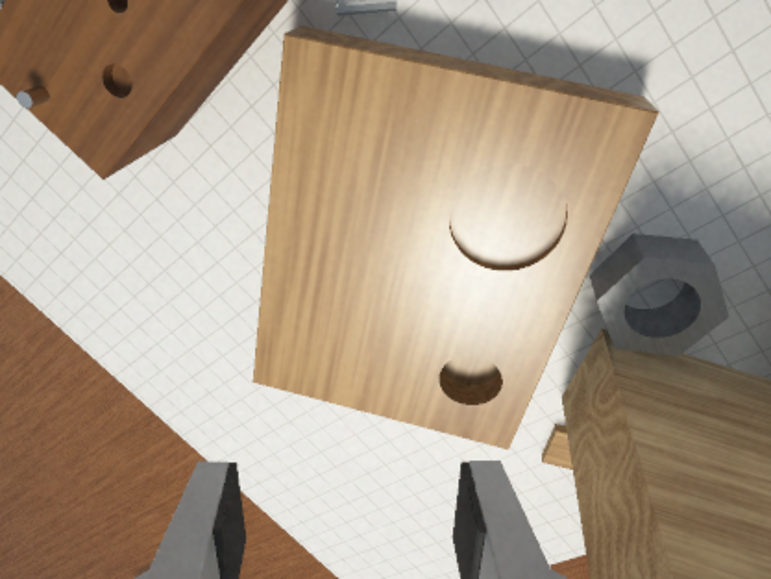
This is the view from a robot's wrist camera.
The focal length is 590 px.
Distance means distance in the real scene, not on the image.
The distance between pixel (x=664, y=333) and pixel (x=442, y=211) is 3.7 inches.
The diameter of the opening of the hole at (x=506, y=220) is 1.6 inches.
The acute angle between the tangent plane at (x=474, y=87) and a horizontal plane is 0°.
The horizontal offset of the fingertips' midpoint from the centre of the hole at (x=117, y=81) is 4.0 inches.
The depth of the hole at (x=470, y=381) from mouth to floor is 0.5 inches.
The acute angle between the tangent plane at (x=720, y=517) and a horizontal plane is 90°.
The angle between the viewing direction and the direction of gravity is 31°.
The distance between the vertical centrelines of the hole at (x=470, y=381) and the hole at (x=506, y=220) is 2.8 inches.
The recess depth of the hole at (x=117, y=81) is 0.2 inches.
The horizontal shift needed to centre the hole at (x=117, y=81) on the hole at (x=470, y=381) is 6.5 inches.
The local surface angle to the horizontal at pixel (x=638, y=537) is 90°.
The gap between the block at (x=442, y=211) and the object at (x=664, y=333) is 0.3 inches.
